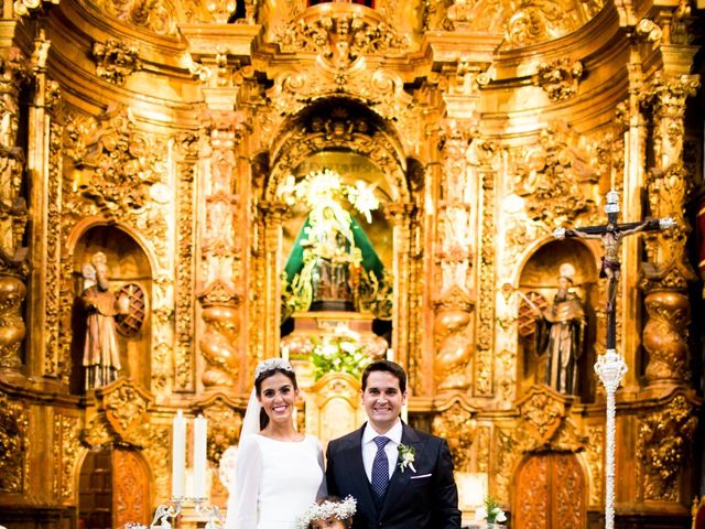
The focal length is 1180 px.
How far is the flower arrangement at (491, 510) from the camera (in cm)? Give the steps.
Edges: (475, 513), (506, 513)
Real span ≈ 29.1 cm
Span in the image = 506 − 475 = 31 px
Depth = focal length × real span / span in the image = 1180 × 29.1 / 31 = 1107.7 cm
